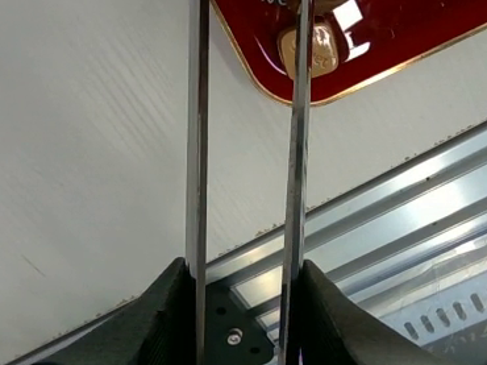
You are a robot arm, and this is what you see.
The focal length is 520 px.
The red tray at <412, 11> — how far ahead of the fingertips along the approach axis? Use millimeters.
135
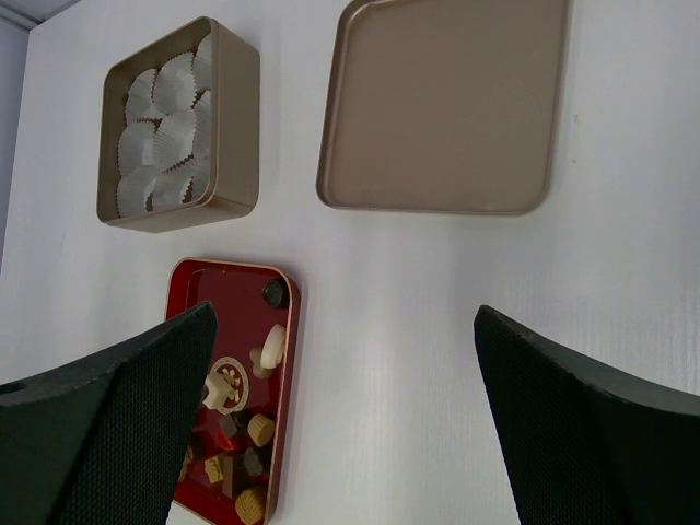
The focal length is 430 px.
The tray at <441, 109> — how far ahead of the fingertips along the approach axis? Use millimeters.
226
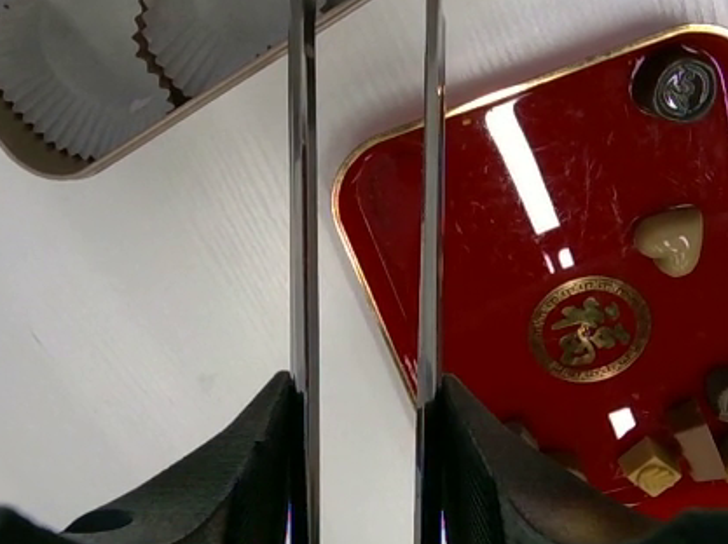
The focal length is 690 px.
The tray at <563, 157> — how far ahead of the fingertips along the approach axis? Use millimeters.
141
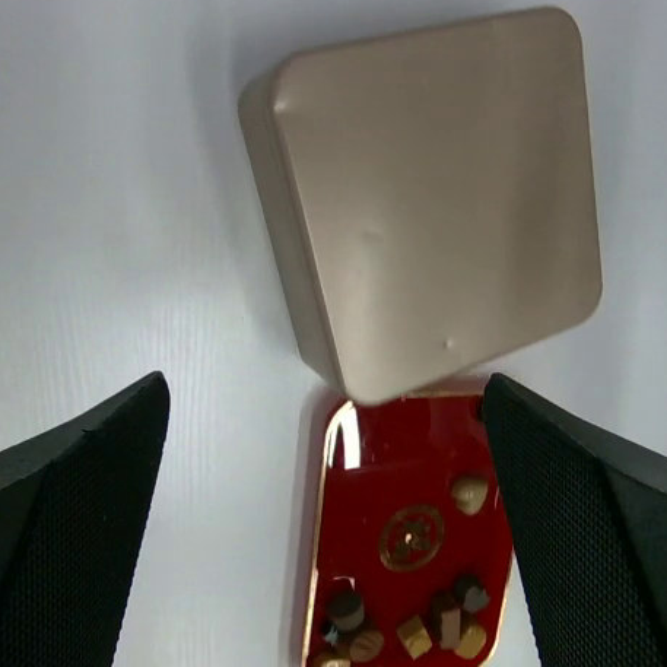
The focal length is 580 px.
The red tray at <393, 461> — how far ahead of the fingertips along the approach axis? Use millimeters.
98
